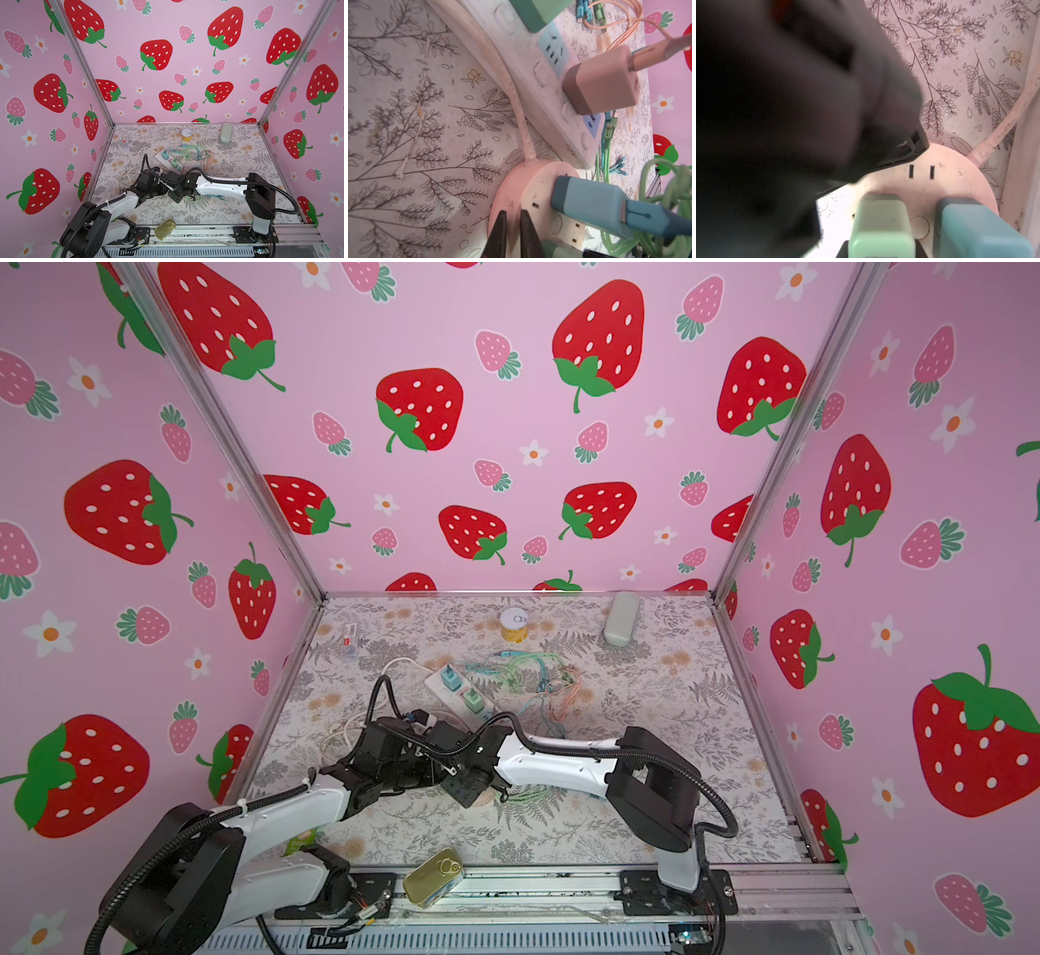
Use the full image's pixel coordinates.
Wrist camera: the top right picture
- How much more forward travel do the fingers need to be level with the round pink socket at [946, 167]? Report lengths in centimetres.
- Approx. 3.6 centimetres.
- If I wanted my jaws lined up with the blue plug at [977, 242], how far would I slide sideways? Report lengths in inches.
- Probably 1.5 inches to the right.
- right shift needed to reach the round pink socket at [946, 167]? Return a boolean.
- true
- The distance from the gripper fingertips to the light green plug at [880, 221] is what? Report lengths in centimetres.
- Approximately 2.2 centimetres.
